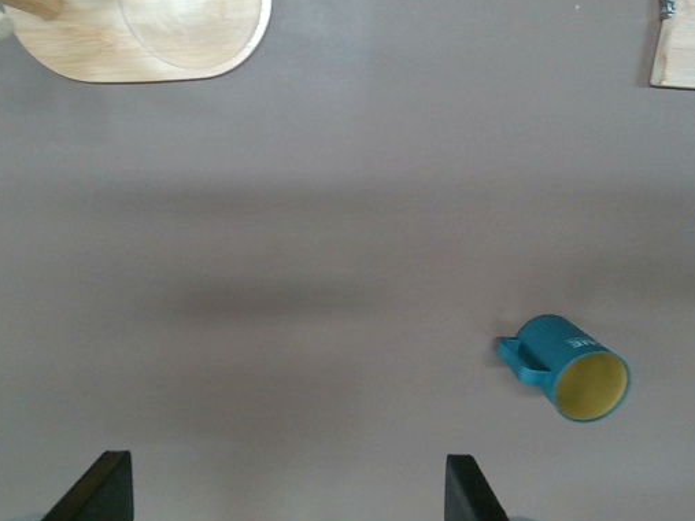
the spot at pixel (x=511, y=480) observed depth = 66.9 centimetres
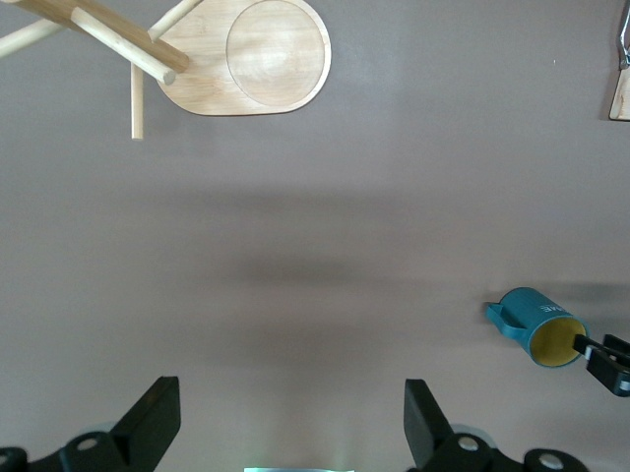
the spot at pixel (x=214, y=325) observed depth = 57.4 centimetres
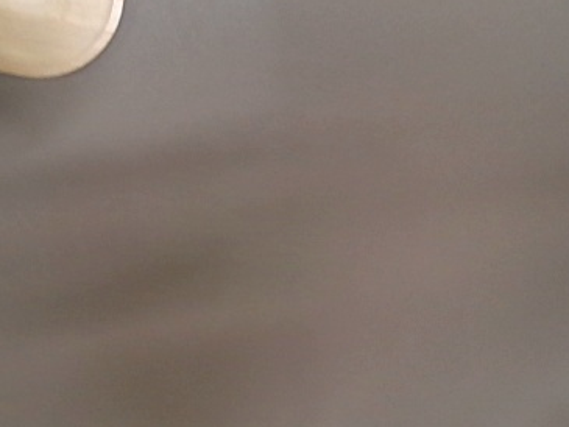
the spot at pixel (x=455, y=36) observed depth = 55.2 centimetres
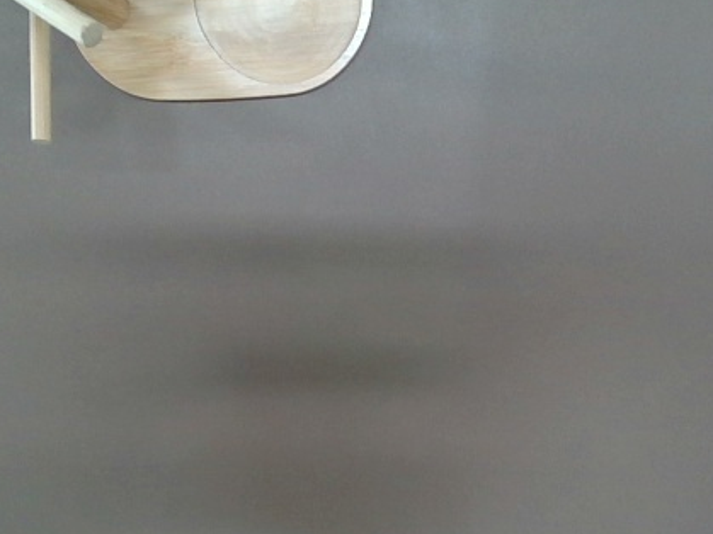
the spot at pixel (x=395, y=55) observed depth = 49.8 centimetres
